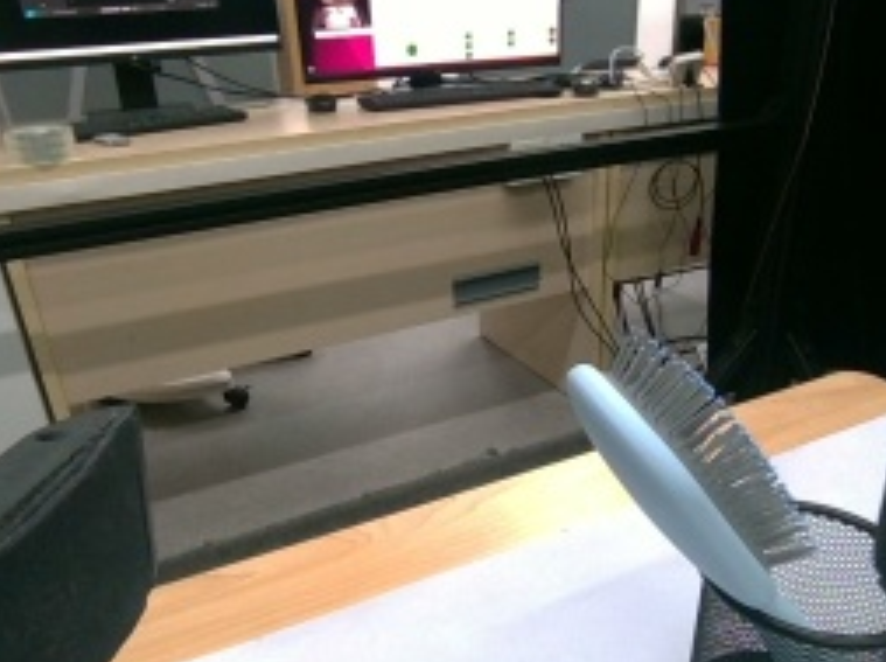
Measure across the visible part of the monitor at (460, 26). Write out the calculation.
Physical size ≈ 60.8 cm
Opposite edges: (295, 26), (558, 26)
Size in pixels = 558 - 295 = 263 px
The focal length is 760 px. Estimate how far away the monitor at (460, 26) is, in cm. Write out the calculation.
Distance from the camera = focal length · physical size / size in pixels = 760 · 60.8 / 263 = 175.7 cm
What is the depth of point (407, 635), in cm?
41.7
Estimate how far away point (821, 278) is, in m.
1.489
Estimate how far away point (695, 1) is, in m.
4.798
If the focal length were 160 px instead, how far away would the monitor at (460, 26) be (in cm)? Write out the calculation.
Distance from the camera = focal length · physical size / size in pixels = 160 · 60.8 / 263 = 37.0 cm
